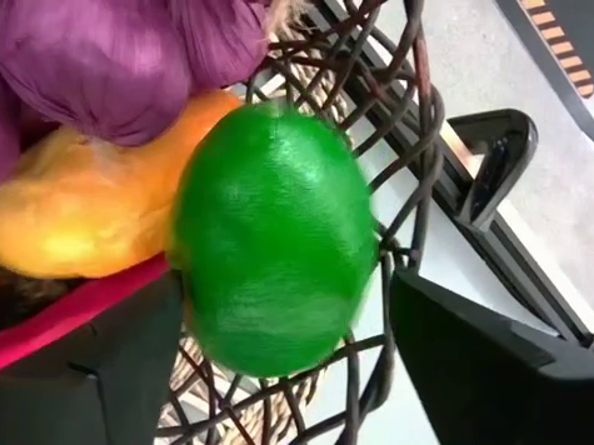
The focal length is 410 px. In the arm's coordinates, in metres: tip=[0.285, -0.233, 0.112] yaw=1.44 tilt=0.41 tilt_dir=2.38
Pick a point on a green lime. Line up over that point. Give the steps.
Green lime: pixel (278, 238)
Where the gripper would land: (295, 290)
Offset right in the picture ~ -0.007 m
Offset up in the picture ~ 0.014 m
Picture right, in the arm's axes = (cos(yaw), sin(yaw)) = (cos(1.44), sin(1.44)) = (0.130, 0.991)
Picture up, in the arm's axes = (-sin(yaw), cos(yaw)) = (-0.991, 0.130)
Move = offset right * picture right + offset up * picture up = -0.007 * (0.130, 0.991) + 0.014 * (-0.991, 0.130) = (-0.015, -0.005) m
Target = tip + move = (0.285, -0.233) + (-0.015, -0.005) = (0.270, -0.238) m
Length of the move = sqrt((-0.015)**2 + (-0.005)**2) = 0.016 m
Lined up already (within 0.02 m)? 0.016 < 0.02, so yes
